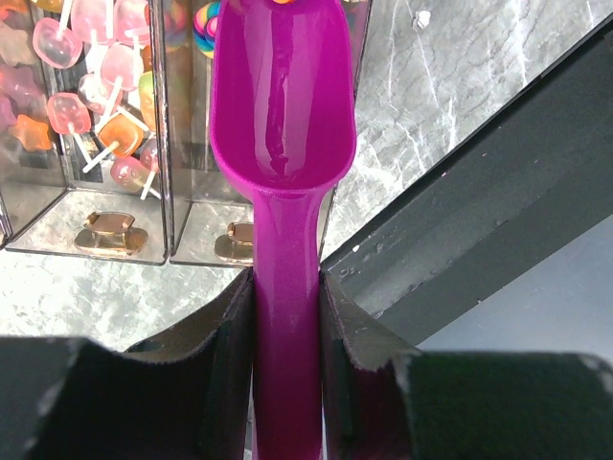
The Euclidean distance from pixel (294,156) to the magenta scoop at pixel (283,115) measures 1.8 centimeters.
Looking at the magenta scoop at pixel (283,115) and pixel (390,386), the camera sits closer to pixel (390,386).
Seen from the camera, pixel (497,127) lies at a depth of 23.0 centimeters.
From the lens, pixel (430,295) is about 29.7 centimeters away.
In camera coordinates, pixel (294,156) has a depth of 13.6 centimeters.
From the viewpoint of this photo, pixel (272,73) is 14.2 centimeters away.
